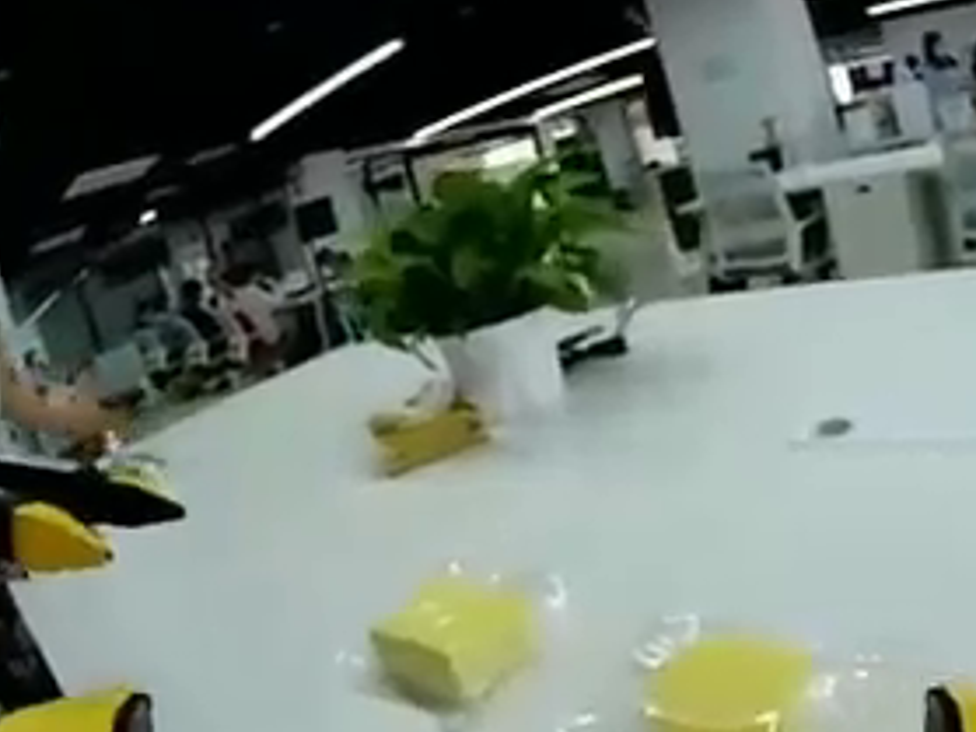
> With two side-by-side cameras at this spot, which would have the bigger pixel offset between views: the yellow silicone block at x=722, y=705 or the plant?
the yellow silicone block
> Pick the item nearer the photo's left edge: the yellow silicone block at x=722, y=705 or the plant?
the plant
> To stack the yellow silicone block at x=722, y=705 on top of the plant, which way across the picture must the yellow silicone block at x=722, y=705 be moved, right or left?
left
> Leaving out the nearer of the yellow silicone block at x=722, y=705 and the plant to the camera, is the yellow silicone block at x=722, y=705 the one left?
no
> If the camera can't move and both are equally far away, which of the yellow silicone block at x=722, y=705 or the plant would need a more wide-angle setting to fill the picture?
the plant
